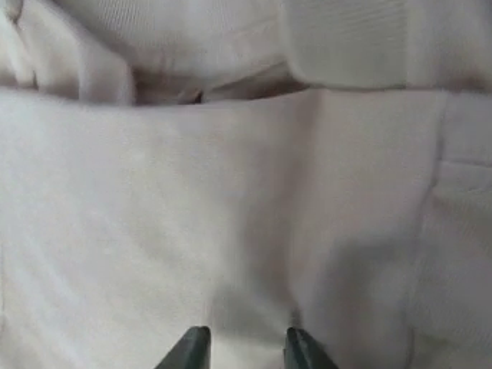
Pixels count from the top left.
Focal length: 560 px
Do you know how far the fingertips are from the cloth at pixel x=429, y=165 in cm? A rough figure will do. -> 7 centimetres.
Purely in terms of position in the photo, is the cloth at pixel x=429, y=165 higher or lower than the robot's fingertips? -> Higher.
